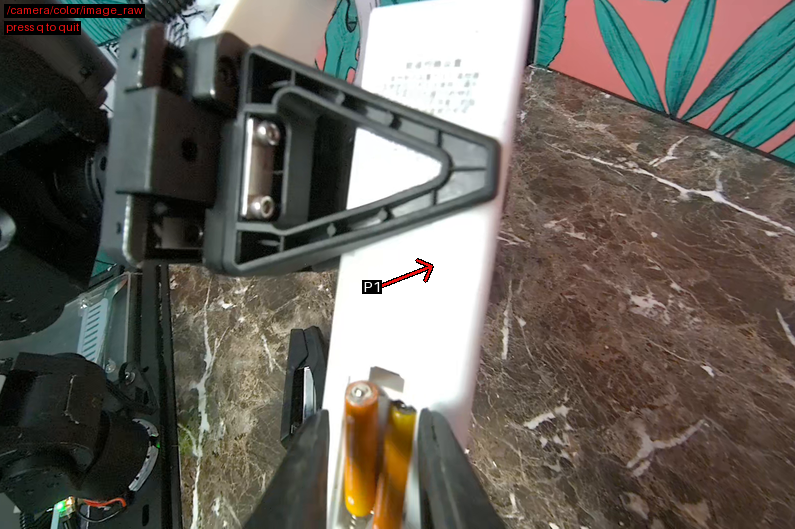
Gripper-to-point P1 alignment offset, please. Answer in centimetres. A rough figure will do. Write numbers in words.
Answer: right by two centimetres, up by four centimetres
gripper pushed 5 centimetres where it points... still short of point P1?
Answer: no
